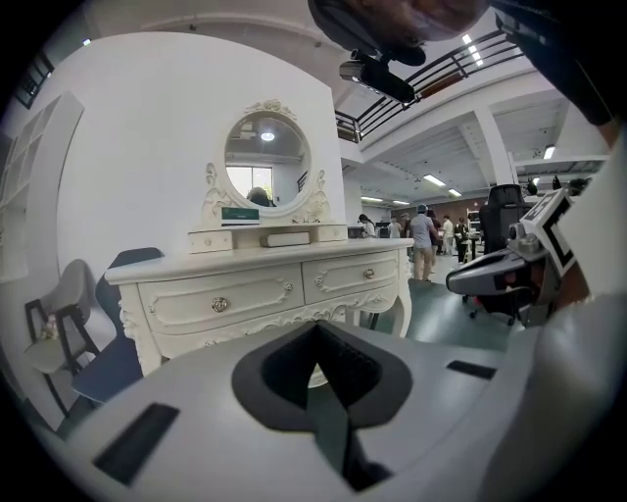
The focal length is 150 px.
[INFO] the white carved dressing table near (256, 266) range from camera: 29 cm
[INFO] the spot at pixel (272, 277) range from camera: 31 cm
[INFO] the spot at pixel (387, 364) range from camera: 5 cm
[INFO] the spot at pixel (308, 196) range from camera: 70 cm
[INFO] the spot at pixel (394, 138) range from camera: 188 cm
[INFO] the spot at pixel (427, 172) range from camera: 297 cm
